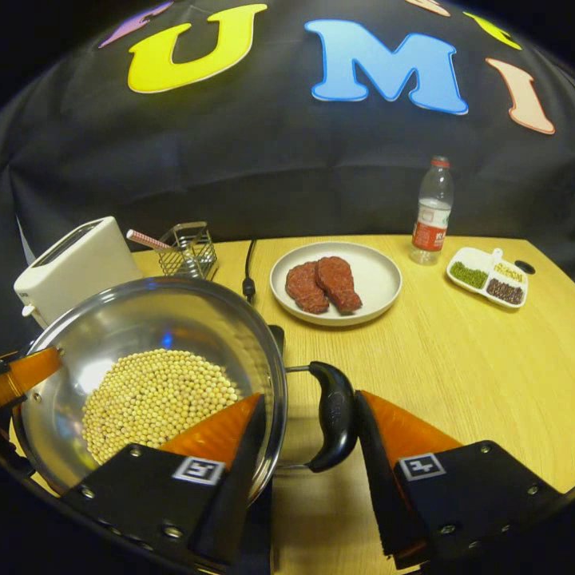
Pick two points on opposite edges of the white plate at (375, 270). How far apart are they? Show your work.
Actual size ≈ 20.1 cm
Edge pixels: (271, 284), (401, 284)
Size in pixels = 401 - 271 = 130 px
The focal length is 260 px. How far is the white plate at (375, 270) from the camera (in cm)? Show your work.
Distance = focal length * actual size / size in pixels = 260 * 20.1 / 130 = 40.2 cm
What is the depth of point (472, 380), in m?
0.24
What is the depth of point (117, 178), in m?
0.41
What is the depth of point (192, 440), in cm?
8.3
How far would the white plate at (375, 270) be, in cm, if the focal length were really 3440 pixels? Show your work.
Distance = focal length * actual size / size in pixels = 3440 * 20.1 / 130 = 531.9 cm
